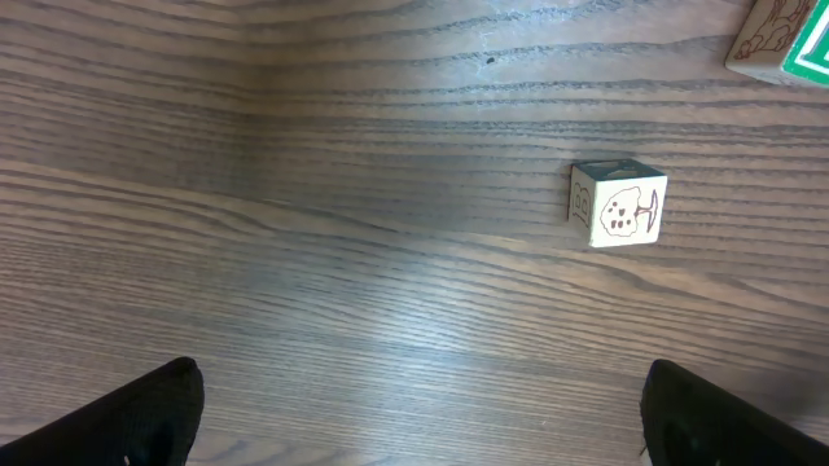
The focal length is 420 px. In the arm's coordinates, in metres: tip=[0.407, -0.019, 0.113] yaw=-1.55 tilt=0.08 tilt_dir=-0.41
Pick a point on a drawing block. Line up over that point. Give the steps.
Drawing block: at (617, 187)
Spot straight below the gripper: (407, 211)
Gap right in the image ≈ 0.086 m
Gap up in the image ≈ 0.021 m
Image right, in the arm's axes = (cos(yaw), sin(yaw)) = (cos(-1.55), sin(-1.55)) = (0.021, -1.000)
Image up, in the arm's axes = (-sin(yaw), cos(yaw)) = (1.000, 0.021)
Move = gap right × image right + gap up × image up = 0.086 × (0.021, -1.000) + 0.021 × (1.000, 0.021) = (0.023, -0.086) m
Goal = tip + move = (0.407, -0.019) + (0.023, -0.086) = (0.430, -0.105) m
Distance to move = √(0.023² + (-0.086)²) = 0.089 m
Lined up to begin with (within 0.02 m)? 0.089 ≥ 0.02, so no
